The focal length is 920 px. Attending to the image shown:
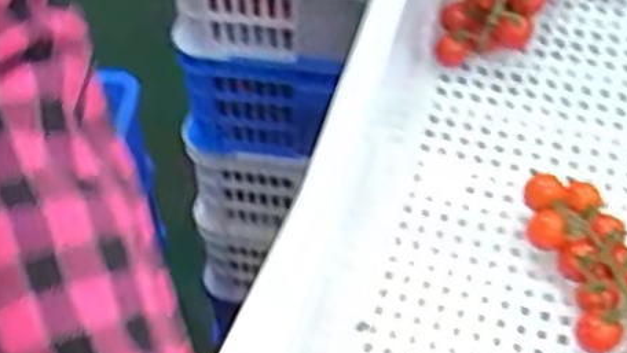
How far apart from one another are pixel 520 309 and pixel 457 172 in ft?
0.357

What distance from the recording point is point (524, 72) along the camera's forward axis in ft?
2.225

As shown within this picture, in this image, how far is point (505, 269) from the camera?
0.602 meters

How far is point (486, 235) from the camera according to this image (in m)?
0.617

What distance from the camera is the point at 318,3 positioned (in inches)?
35.95

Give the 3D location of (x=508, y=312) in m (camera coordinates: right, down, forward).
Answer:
(0.120, 0.084, 0.584)

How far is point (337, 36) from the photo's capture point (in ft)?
3.060

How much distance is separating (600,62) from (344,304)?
0.883ft

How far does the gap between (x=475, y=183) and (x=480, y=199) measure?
0.043 ft

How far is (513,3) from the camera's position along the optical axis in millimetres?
649

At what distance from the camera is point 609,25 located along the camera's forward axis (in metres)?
0.703

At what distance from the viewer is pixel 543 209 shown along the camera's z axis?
58.9 cm

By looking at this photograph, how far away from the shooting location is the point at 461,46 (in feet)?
2.216

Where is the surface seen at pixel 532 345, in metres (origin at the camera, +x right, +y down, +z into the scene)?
(0.132, 0.103, 0.573)

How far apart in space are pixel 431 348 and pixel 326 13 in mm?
440

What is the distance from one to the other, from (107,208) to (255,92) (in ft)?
2.203

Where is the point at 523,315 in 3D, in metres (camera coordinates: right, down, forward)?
(0.129, 0.086, 0.582)
